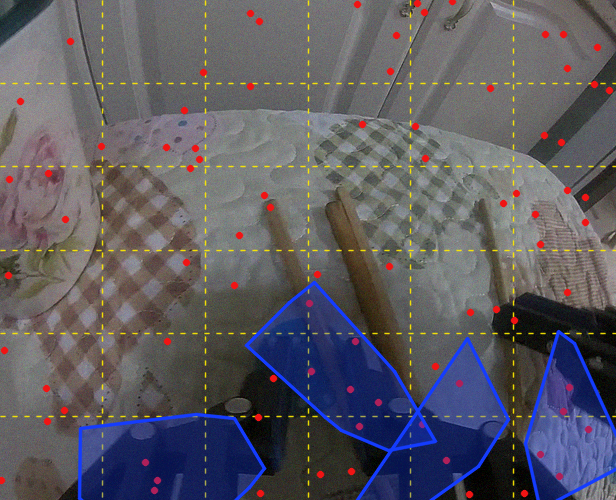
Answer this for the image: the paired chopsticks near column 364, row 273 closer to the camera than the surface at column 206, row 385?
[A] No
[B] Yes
A
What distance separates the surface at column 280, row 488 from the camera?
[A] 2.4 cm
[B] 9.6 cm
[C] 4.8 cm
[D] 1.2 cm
B
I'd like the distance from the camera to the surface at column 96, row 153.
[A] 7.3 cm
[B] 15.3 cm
B
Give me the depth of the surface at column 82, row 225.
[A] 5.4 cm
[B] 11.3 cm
B
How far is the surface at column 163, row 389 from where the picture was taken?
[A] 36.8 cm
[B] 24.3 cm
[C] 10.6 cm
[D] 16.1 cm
C
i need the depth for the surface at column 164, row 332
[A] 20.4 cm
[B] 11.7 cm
B
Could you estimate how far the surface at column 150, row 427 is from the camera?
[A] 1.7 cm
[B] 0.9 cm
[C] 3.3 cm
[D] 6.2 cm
D
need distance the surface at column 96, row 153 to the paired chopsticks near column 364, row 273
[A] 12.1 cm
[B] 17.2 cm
B
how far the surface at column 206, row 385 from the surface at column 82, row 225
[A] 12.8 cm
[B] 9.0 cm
B
